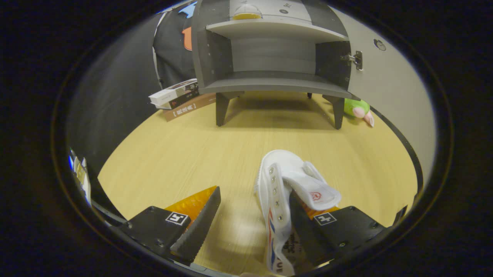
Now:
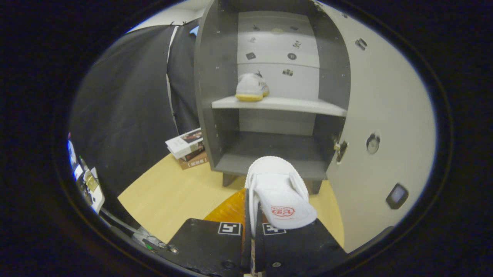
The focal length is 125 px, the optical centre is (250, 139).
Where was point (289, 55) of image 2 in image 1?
[278, 10]
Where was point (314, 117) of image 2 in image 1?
[310, 56]
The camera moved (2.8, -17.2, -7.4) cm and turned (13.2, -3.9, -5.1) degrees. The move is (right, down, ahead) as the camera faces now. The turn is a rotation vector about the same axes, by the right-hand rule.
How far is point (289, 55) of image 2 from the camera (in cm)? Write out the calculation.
In image 1: (278, 10)
Lens distortion: too large to triangulate
Estimated depth ≈ 37.3 cm
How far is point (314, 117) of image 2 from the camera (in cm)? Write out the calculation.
In image 1: (310, 56)
Lens distortion: too large to triangulate
Estimated depth ≈ 48.0 cm
